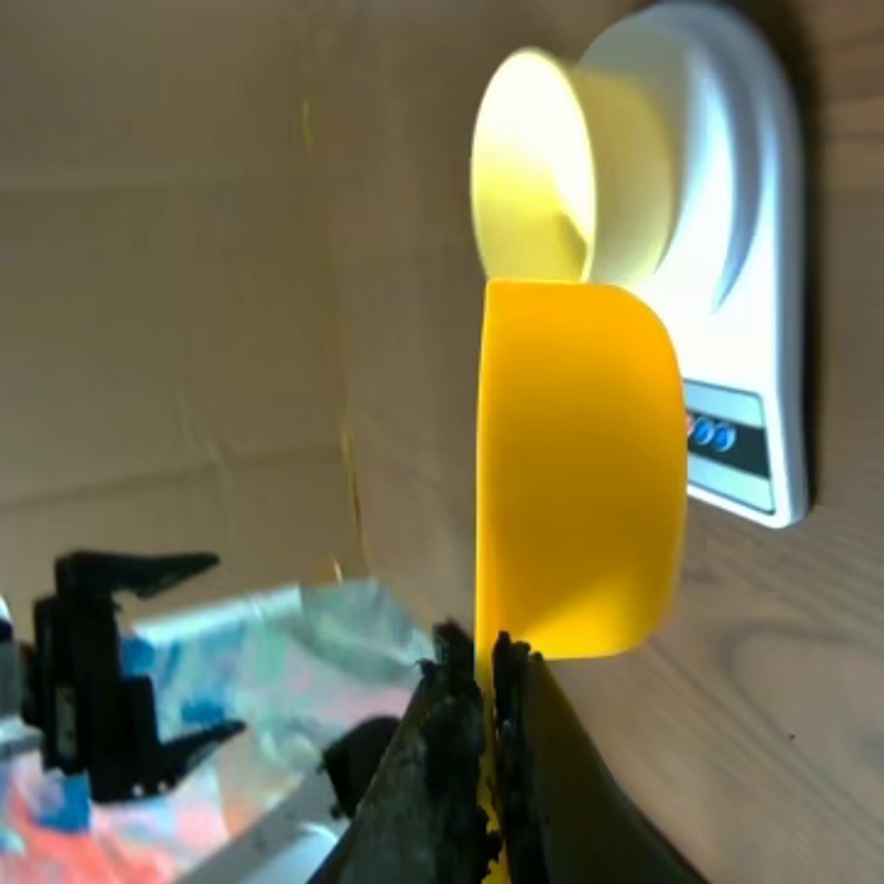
Prompt: the bright-yellow plastic scoop at (x=583, y=462) how wide
[cm]
Response: 2.9 centimetres.

Prompt: Need to know how long the bright-yellow plastic scoop at (x=583, y=462) is before moving on. [cm]
Response: 5.3 centimetres.

